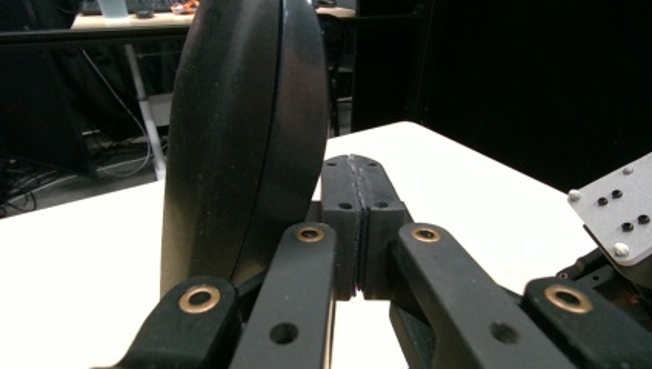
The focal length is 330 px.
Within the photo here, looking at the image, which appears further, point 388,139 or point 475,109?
point 475,109

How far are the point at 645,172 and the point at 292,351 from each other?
21.8cm

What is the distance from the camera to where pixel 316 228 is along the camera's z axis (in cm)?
7.9

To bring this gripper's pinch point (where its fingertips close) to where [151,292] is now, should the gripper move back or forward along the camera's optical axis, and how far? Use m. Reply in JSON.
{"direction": "forward", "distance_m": 0.196}

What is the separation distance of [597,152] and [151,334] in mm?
1101

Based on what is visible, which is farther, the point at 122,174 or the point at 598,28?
the point at 122,174

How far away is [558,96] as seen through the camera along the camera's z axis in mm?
919

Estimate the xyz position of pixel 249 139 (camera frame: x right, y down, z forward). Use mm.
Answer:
(-17, -10, 76)

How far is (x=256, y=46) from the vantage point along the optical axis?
7.2 cm

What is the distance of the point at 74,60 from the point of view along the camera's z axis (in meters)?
1.61

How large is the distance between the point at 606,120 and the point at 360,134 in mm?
679

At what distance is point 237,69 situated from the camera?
7.3cm

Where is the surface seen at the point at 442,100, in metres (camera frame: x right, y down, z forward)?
(0.464, -0.337, 1.333)

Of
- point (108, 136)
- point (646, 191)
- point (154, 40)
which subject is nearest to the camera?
point (646, 191)

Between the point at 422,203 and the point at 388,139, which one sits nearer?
the point at 422,203

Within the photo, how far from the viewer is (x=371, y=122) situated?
1598mm

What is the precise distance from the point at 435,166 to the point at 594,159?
25.27 inches

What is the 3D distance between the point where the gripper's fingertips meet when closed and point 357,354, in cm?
20.1

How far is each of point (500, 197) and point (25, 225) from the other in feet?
1.94

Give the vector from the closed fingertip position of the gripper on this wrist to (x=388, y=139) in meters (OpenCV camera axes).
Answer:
(0.102, -0.084, 0.488)

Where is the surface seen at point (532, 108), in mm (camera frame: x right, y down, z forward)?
(621, -230, 997)

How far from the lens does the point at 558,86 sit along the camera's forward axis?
35.97 inches

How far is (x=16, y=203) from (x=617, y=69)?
2151mm

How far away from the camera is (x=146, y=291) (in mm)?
309

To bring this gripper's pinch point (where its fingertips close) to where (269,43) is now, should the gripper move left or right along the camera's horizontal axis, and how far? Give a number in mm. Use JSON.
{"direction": "left", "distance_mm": 22}

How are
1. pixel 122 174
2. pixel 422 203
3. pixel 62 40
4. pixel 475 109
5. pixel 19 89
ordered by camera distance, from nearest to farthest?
pixel 422 203 → pixel 62 40 → pixel 475 109 → pixel 19 89 → pixel 122 174

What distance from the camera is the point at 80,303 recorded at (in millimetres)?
297
